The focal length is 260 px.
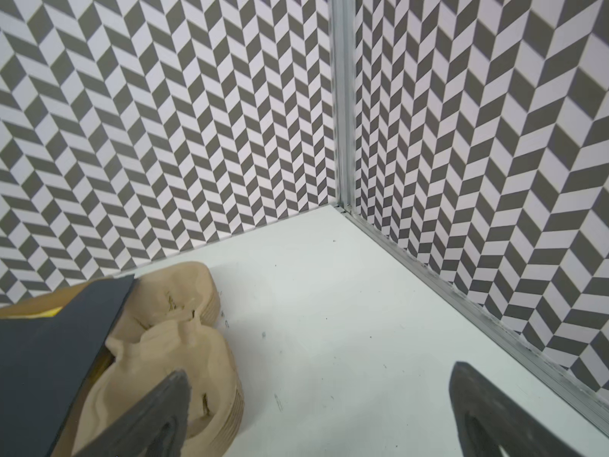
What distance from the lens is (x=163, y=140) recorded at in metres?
0.407

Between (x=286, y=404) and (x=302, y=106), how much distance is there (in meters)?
0.444

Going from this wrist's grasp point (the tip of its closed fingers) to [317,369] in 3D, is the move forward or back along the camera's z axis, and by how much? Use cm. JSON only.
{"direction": "forward", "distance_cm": 16.6}

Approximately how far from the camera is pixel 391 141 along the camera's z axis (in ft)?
1.458

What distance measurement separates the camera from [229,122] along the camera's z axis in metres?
0.438

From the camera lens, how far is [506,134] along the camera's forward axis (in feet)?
0.926

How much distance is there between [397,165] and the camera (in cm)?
44.9

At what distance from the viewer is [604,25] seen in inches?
7.94

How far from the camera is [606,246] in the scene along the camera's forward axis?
23.3 cm

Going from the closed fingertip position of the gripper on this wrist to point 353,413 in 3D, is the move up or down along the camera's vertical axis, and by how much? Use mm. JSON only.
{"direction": "down", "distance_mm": 100}

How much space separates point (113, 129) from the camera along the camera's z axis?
375mm

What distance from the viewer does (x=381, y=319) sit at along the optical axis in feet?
0.995

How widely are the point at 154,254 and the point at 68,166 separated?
16.9 centimetres

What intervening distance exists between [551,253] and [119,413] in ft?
1.413

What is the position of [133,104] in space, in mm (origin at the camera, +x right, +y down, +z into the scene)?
(-245, -165, 375)

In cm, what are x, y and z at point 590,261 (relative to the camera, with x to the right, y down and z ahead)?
(27.9, 2.9, 24.5)

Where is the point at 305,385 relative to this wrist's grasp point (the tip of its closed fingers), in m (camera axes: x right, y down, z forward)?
(0.001, 0.091, 0.155)

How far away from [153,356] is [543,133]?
1.356 ft

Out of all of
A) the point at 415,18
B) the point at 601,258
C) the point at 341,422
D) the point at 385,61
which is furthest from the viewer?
the point at 385,61

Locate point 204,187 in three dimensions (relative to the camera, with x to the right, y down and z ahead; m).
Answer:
(-0.176, -0.067, 0.459)

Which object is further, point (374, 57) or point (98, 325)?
point (374, 57)

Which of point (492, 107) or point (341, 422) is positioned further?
point (492, 107)

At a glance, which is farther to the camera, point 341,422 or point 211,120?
point 211,120

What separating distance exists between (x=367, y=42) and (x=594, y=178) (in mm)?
352

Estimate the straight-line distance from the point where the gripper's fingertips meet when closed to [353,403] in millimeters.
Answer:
174

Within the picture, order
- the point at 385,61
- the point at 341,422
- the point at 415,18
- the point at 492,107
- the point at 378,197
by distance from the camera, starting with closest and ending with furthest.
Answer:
the point at 341,422
the point at 492,107
the point at 415,18
the point at 385,61
the point at 378,197

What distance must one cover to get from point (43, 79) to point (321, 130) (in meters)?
0.408
